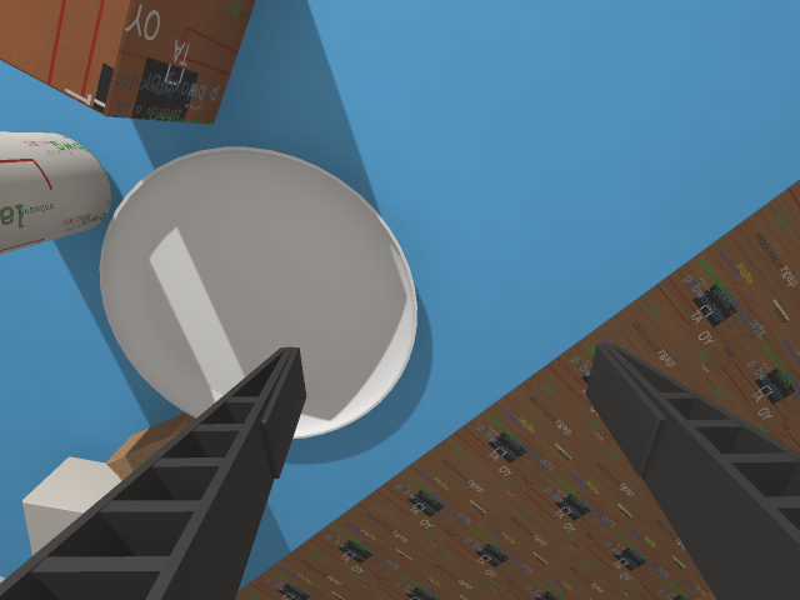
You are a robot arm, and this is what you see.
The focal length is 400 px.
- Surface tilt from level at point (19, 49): 0 degrees
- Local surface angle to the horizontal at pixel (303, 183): 21 degrees
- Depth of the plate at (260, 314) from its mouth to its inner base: 0.011 m
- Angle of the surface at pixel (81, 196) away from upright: 0 degrees
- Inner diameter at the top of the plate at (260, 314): 0.187 m
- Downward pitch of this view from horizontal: 68 degrees
